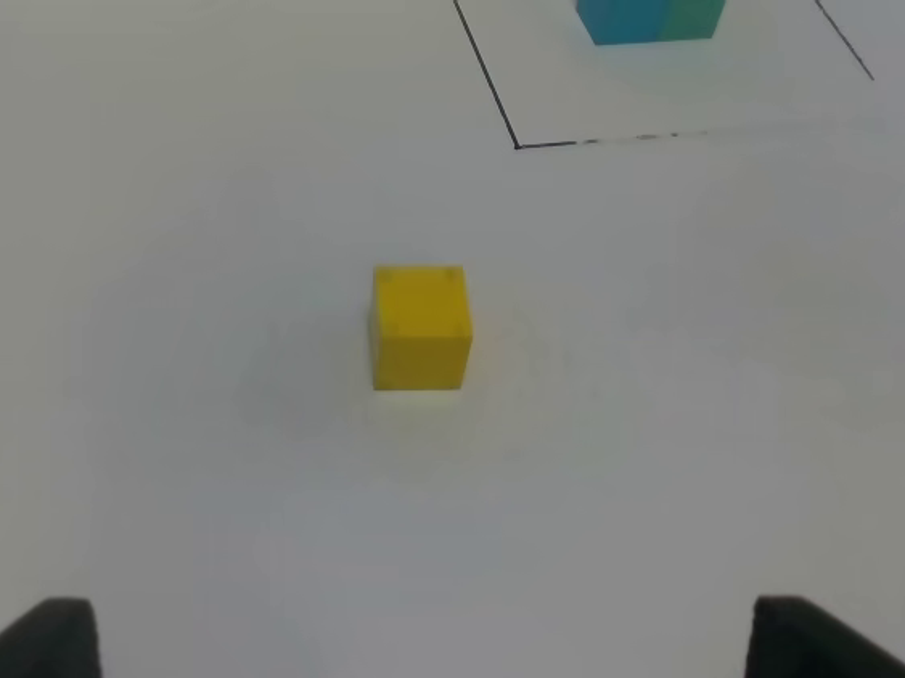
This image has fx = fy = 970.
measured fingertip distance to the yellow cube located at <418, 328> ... 0.293 m
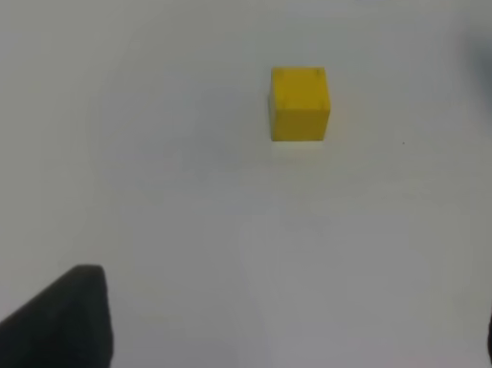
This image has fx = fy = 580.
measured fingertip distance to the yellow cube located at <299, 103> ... 0.294 m
